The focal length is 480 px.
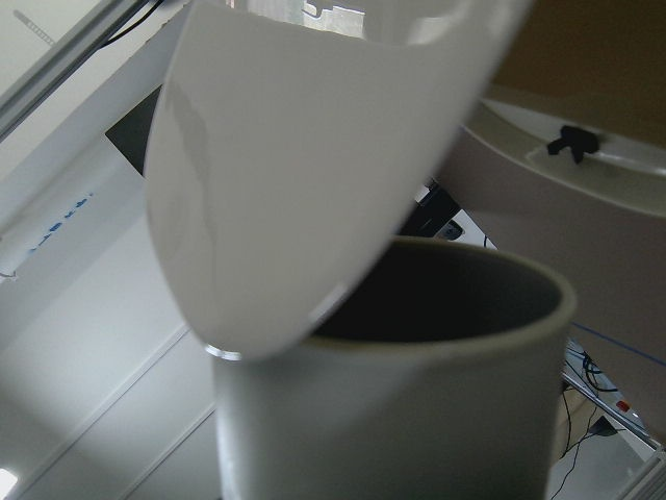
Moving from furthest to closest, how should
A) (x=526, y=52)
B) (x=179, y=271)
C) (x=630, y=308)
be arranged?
(x=630, y=308) > (x=526, y=52) > (x=179, y=271)

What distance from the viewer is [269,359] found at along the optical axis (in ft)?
0.28

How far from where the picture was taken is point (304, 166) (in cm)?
7.4

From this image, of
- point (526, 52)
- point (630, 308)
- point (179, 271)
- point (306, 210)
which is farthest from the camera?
point (630, 308)

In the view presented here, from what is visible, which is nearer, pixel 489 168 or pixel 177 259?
pixel 177 259

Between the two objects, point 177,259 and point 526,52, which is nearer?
point 177,259

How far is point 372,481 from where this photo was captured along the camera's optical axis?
0.282ft

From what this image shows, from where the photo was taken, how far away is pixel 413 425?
0.08 m

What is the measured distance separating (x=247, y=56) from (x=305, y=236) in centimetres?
4.9

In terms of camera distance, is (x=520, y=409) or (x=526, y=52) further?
(x=526, y=52)

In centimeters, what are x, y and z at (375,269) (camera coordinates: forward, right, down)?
(15.5, 1.3, 0.7)

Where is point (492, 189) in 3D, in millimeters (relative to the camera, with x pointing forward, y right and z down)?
(608, 200, -75)

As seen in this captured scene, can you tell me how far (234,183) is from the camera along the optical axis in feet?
0.29

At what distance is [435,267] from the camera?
0.496 ft

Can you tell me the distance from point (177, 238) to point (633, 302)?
0.58 meters

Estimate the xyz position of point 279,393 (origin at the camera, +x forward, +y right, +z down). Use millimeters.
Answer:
(86, -10, 26)

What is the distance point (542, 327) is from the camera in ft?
0.31

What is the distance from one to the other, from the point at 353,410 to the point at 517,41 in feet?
0.49

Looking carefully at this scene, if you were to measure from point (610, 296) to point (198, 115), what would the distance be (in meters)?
0.60

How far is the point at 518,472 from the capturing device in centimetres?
9.5

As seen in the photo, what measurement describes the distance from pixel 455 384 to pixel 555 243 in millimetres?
560

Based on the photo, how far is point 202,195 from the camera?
0.316ft
